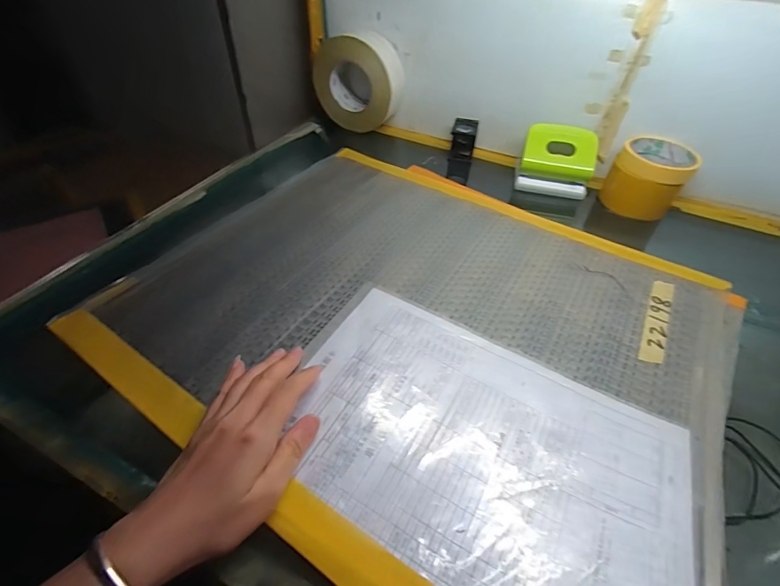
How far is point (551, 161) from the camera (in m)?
0.530
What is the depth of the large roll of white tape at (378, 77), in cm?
64.6
